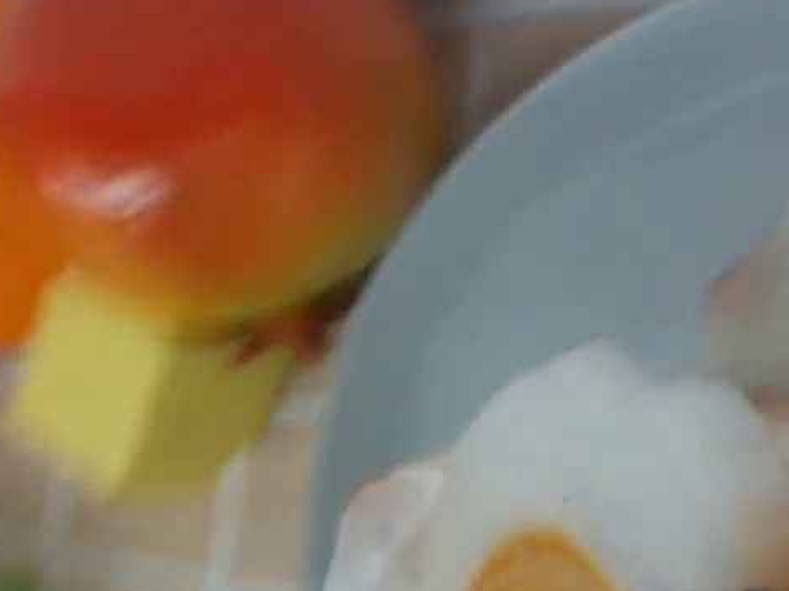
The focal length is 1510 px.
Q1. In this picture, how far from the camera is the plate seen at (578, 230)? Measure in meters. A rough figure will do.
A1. Estimated at 0.26 meters.

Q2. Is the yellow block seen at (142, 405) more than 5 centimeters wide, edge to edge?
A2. nope

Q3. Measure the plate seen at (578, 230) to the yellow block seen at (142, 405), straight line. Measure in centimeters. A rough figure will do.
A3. 8 centimeters or so.

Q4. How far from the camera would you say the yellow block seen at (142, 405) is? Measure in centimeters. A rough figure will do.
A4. Depth: 27 centimeters.

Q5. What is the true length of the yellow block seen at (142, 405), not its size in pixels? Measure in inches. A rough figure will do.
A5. My estimate is 2 inches.

